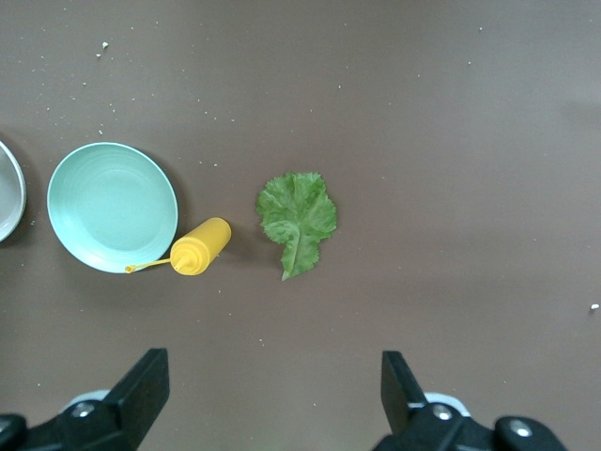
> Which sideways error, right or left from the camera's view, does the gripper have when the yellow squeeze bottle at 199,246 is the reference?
right
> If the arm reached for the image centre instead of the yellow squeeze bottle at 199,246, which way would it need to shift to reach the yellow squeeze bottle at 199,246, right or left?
left
